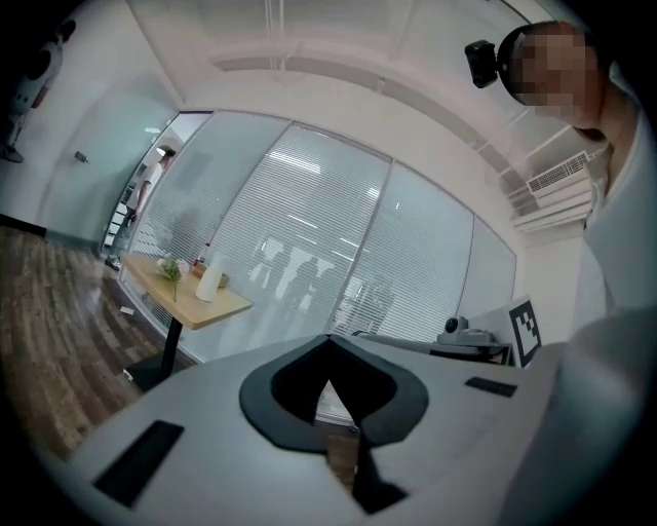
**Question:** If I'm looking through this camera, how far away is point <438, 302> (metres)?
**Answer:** 1.11

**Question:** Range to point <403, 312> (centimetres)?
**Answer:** 108

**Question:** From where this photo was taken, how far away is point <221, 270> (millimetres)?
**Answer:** 674

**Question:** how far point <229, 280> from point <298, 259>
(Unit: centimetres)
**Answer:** 55

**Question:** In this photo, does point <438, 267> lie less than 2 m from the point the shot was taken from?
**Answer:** yes

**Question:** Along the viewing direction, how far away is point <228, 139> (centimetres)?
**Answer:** 117

